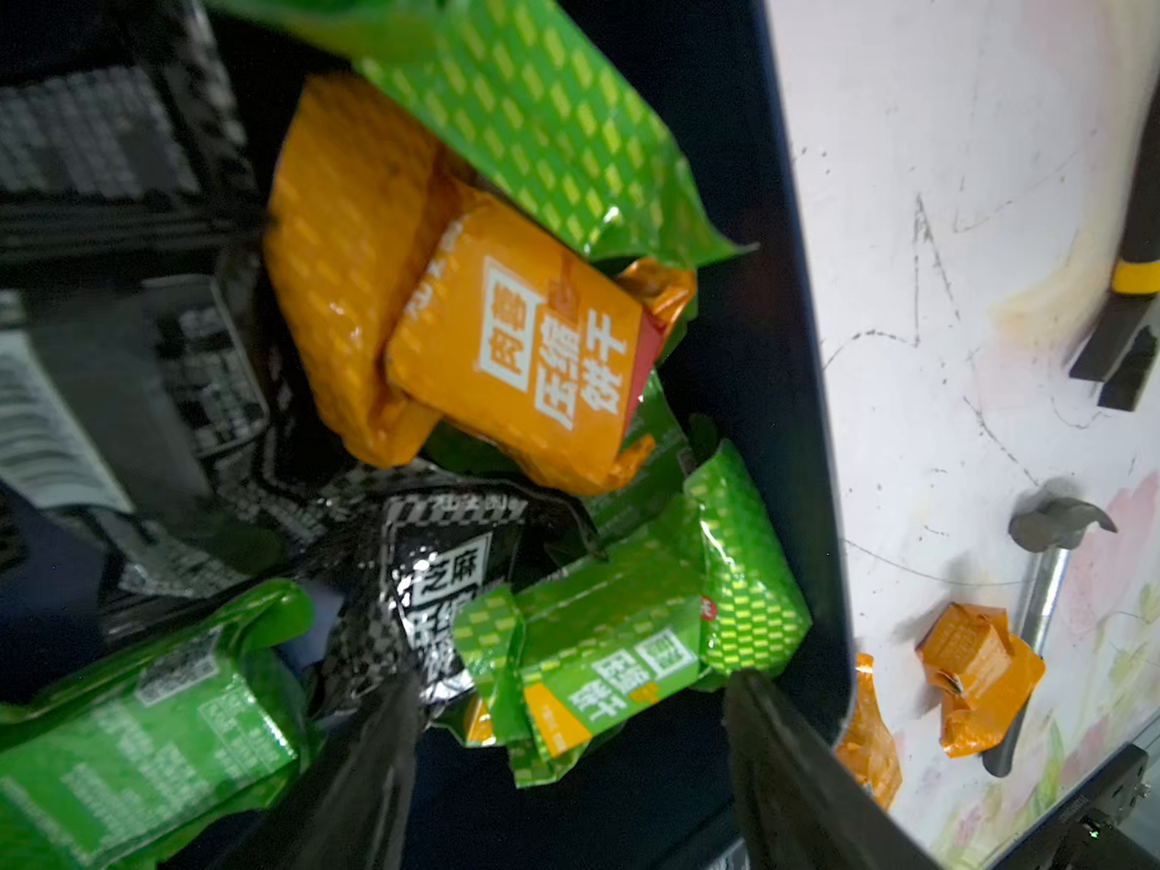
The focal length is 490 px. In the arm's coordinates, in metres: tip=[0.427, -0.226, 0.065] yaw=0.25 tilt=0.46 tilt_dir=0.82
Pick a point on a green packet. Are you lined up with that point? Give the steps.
Green packet: at (164, 741)
Going straight down, the gripper lands at: (564, 683)
Offset right in the picture ≈ -0.074 m
Offset up in the picture ≈ -0.006 m
Picture right, in the arm's axes = (cos(yaw), sin(yaw)) = (cos(0.25), sin(0.25)) = (0.969, 0.247)
Picture up, in the arm's axes = (-sin(yaw), cos(yaw)) = (-0.247, 0.969)
Move = offset right * picture right + offset up * picture up = -0.074 * (0.969, 0.247) + (-0.006) * (-0.247, 0.969) = (-0.070, -0.024) m
New position = tip + move = (0.427, -0.226) + (-0.070, -0.024) = (0.357, -0.250) m
Distance to move = sqrt((-0.070)^2 + (-0.024)^2) = 0.074 m
Lined up (within 0.02 m)? 0.074 >= 0.02, so no
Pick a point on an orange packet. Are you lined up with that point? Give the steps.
Orange packet: at (986, 668)
Going straight down, the gripper lands at: (564, 683)
Offset right in the picture ≈ 0.230 m
Offset up in the picture ≈ -0.090 m, after correcting for the viewing angle (in raw pixels, the point is above the landing spot)
Picture right, in the arm's axes = (cos(yaw), sin(yaw)) = (cos(0.25), sin(0.25)) = (0.969, 0.247)
Picture up, in the arm's axes = (-sin(yaw), cos(yaw)) = (-0.247, 0.969)
Move = offset right * picture right + offset up * picture up = 0.230 * (0.969, 0.247) + (-0.090) * (-0.247, 0.969) = (0.245, -0.030) m
New position = tip + move = (0.427, -0.226) + (0.245, -0.030) = (0.672, -0.256) m
Distance to move = sqrt(0.245^2 + (-0.030)^2) = 0.247 m
Lined up (within 0.02 m)? 0.247 >= 0.02, so no
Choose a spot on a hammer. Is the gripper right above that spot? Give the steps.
Hammer: at (1049, 530)
Going straight down, the gripper lands at: (564, 683)
Offset right in the picture ≈ 0.261 m
Offset up in the picture ≈ -0.028 m, after correcting for the viewing angle (in raw pixels, the point is above the landing spot)
Picture right, in the arm's axes = (cos(yaw), sin(yaw)) = (cos(0.25), sin(0.25)) = (0.969, 0.247)
Picture up, in the arm's axes = (-sin(yaw), cos(yaw)) = (-0.247, 0.969)
Move = offset right * picture right + offset up * picture up = 0.261 * (0.969, 0.247) + (-0.028) * (-0.247, 0.969) = (0.260, 0.037) m
New position = tip + move = (0.427, -0.226) + (0.260, 0.037) = (0.687, -0.189) m
Distance to move = sqrt(0.260^2 + 0.037^2) = 0.263 m
Lined up (within 0.02 m)? 0.263 >= 0.02, so no
